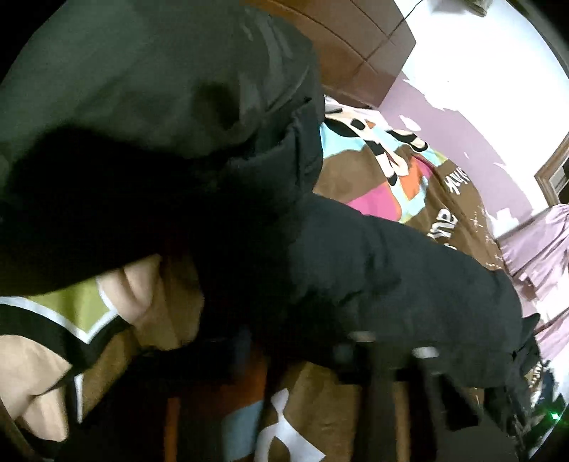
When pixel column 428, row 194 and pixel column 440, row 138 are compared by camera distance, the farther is pixel column 440, row 138.
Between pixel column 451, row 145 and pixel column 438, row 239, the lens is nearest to pixel column 438, row 239.
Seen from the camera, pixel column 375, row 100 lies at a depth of eighty-five centimetres.
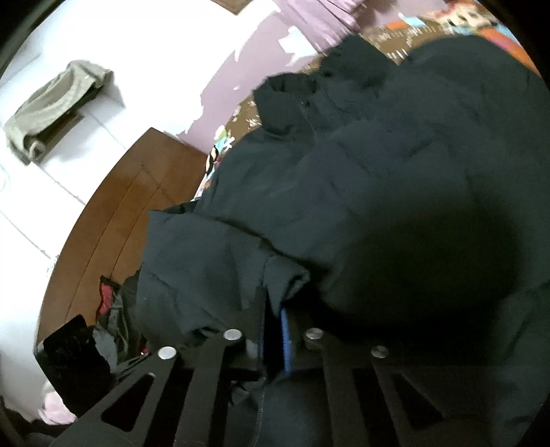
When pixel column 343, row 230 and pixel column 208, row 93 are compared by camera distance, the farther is pixel column 208, row 93.
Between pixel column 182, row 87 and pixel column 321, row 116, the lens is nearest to pixel column 321, row 116.
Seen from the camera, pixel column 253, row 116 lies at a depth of sixty-three centimetres.
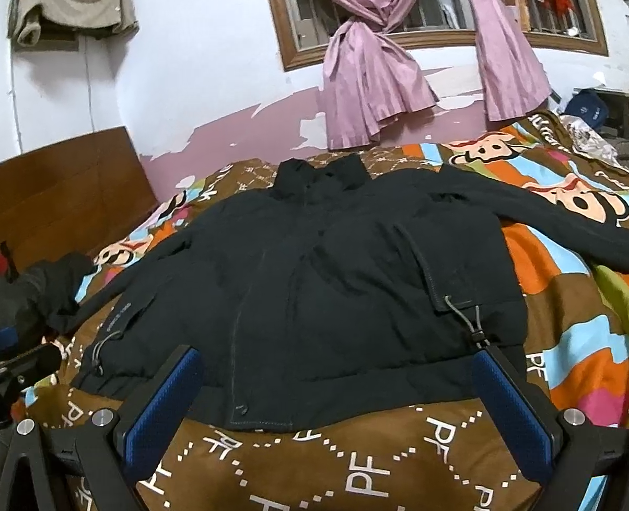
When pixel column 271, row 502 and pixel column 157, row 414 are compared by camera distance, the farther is pixel column 271, row 502.
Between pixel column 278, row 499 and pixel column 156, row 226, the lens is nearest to pixel column 278, row 499.
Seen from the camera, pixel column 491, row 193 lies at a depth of forty-eight centimetres.
